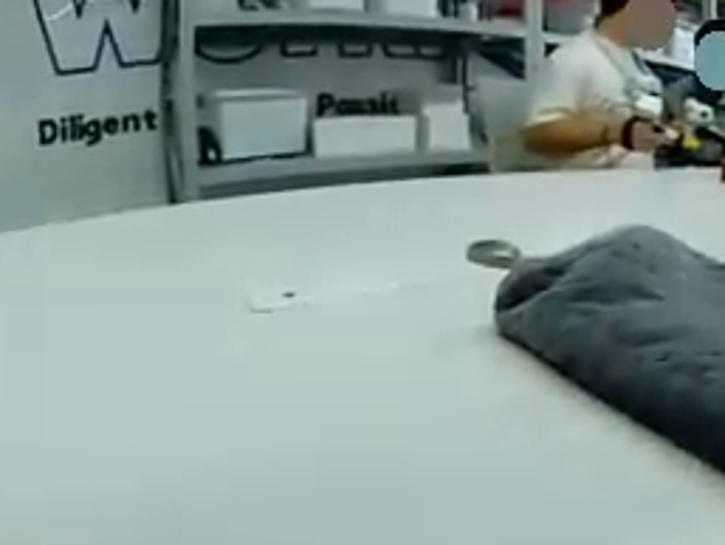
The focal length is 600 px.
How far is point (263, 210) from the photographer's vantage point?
85.8 cm

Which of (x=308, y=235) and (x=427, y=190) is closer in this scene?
(x=308, y=235)

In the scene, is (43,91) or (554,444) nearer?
(554,444)

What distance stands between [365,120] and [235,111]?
1.832 feet

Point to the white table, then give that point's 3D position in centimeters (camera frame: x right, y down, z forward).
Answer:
(210, 487), at (-6.1, 8.2, 21.8)

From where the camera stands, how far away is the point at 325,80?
9.102 ft

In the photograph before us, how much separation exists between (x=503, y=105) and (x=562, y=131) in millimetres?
286

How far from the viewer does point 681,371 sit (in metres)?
0.237

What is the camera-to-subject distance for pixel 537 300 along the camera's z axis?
0.323m

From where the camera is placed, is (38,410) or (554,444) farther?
(38,410)

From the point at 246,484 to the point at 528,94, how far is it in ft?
5.871

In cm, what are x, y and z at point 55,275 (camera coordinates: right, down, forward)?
(-31.4, -0.1, 55.3)

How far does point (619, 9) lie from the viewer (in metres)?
1.652

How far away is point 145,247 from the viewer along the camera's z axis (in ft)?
2.140

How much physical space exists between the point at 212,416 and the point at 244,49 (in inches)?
101.59

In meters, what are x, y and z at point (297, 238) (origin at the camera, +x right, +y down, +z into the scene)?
(-0.071, -0.037, 0.651)

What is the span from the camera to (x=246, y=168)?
2.179m

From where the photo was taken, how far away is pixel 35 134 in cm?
222.9
